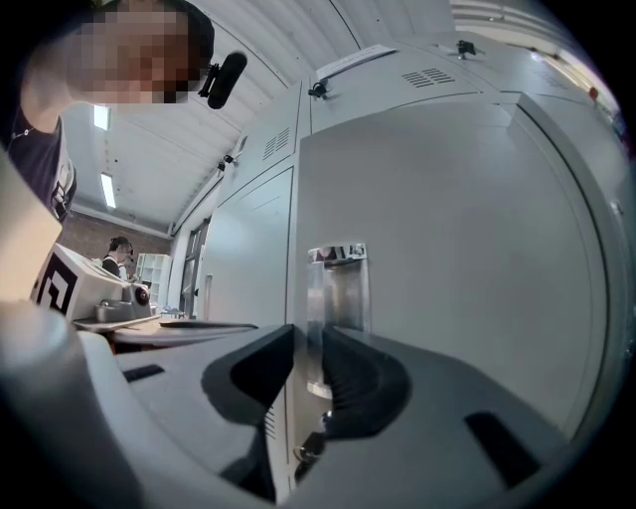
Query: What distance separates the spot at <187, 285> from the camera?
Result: 255.5 centimeters
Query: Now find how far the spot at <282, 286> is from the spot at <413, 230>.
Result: 13.3 centimeters
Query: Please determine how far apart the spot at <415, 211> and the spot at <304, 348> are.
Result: 13.7 centimeters
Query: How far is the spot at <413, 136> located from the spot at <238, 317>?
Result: 30.2 centimeters
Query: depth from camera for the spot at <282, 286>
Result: 15.7 centimeters
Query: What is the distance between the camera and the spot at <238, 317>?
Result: 19.1 centimeters
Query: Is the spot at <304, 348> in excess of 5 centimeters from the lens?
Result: yes
